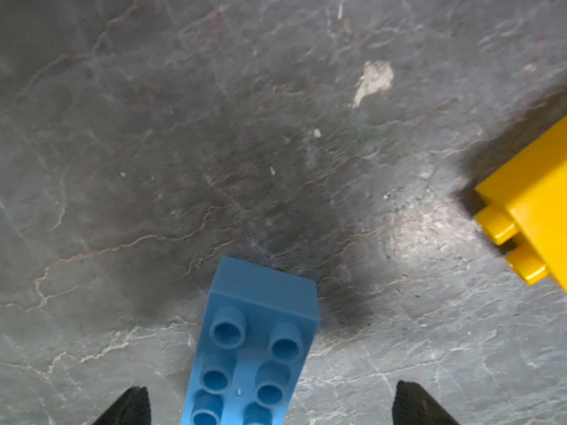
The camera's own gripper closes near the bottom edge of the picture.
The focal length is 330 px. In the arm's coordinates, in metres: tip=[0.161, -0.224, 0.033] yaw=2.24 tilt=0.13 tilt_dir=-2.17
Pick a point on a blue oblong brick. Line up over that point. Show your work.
Blue oblong brick: pixel (248, 369)
Where the gripper would land: (272, 408)
Offset right in the picture ≈ -0.007 m
Offset up in the picture ≈ 0.011 m
Picture right, in the arm's axes = (cos(yaw), sin(yaw)) = (cos(2.24), sin(2.24)) = (-0.620, 0.784)
Picture up, in the arm's axes = (-sin(yaw), cos(yaw)) = (-0.784, -0.620)
Move = offset right × picture right + offset up × picture up = -0.007 × (-0.620, 0.784) + 0.011 × (-0.784, -0.620) = (-0.004, -0.012) m
New position = tip + move = (0.161, -0.224) + (-0.004, -0.012) = (0.157, -0.236) m
Distance to move = √((-0.004)² + (-0.012)²) = 0.013 m
Lined up to begin with (within 0.02 m)? 0.013 < 0.02, so yes
